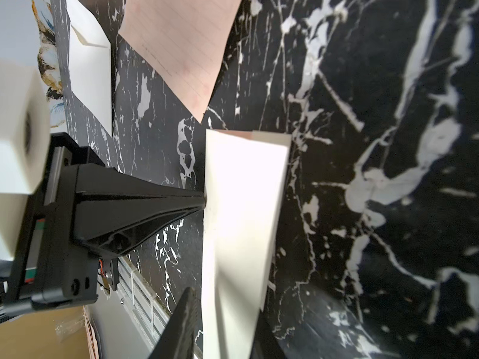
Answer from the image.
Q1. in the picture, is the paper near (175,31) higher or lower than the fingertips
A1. higher

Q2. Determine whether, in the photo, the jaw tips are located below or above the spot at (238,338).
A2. above

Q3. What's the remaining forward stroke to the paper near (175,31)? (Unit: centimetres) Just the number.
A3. 12.0

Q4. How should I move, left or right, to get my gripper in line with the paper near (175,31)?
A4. left

